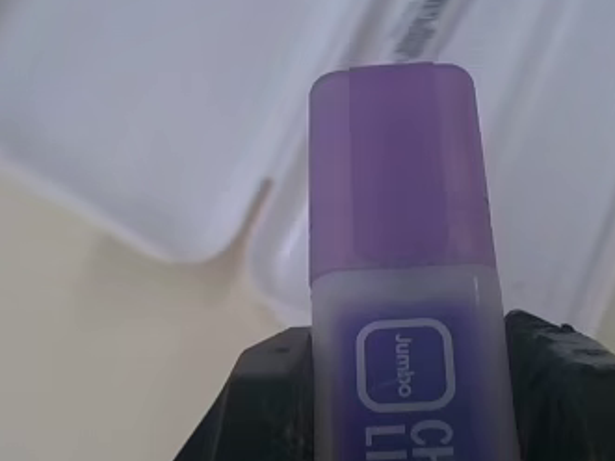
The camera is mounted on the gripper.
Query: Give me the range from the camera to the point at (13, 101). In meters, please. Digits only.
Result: 0.150
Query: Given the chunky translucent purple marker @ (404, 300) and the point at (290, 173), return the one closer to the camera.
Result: chunky translucent purple marker @ (404, 300)
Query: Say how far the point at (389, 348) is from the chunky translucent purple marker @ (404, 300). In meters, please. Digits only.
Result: 0.006
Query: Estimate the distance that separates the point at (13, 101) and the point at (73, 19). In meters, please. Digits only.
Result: 0.021
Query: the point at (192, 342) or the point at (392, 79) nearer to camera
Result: point at (392, 79)
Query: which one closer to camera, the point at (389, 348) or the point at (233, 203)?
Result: point at (389, 348)
